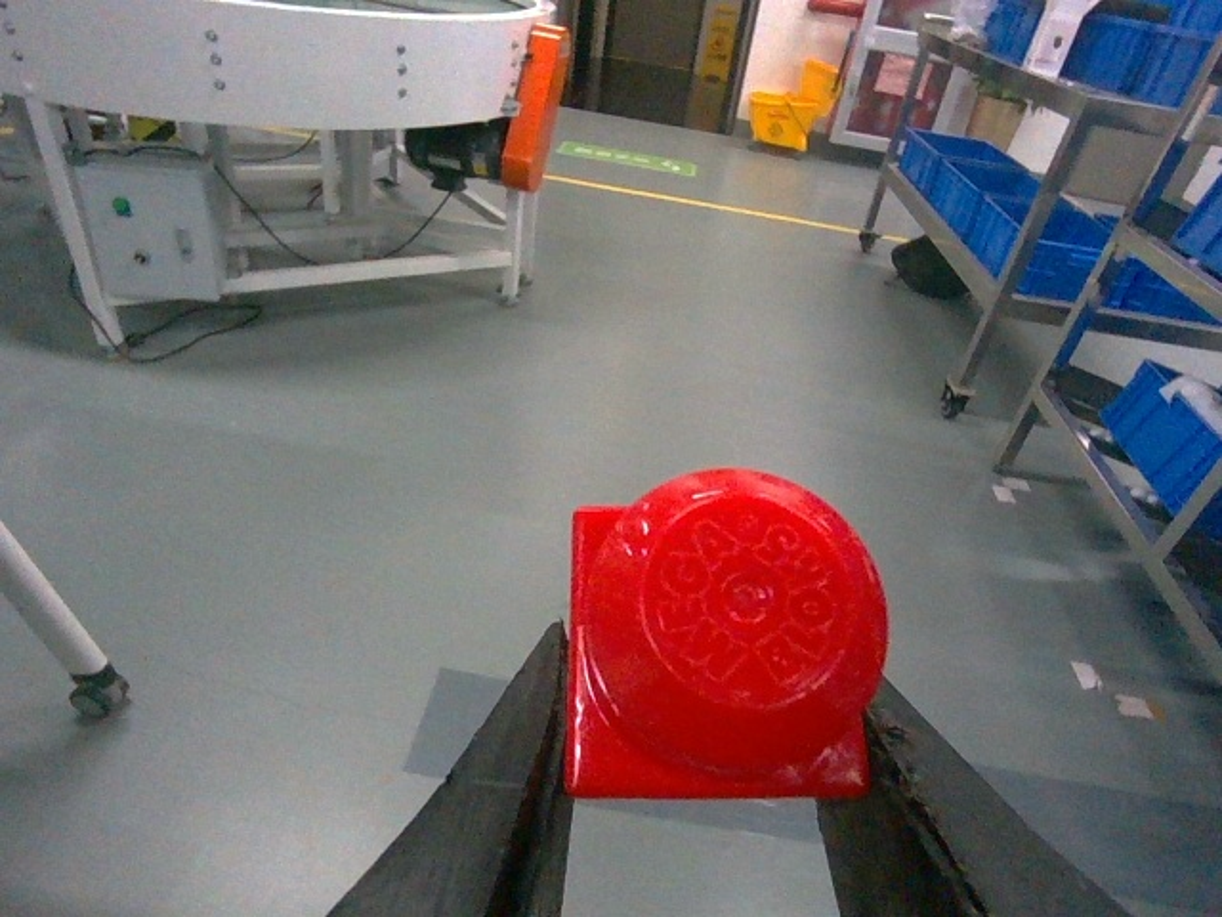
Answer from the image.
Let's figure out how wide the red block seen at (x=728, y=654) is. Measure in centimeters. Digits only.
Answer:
3.0
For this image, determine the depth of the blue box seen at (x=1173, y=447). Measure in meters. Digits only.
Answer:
1.555
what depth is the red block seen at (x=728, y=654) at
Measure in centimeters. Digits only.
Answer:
7.0
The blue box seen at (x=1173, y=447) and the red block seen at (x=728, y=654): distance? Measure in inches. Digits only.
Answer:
73.2
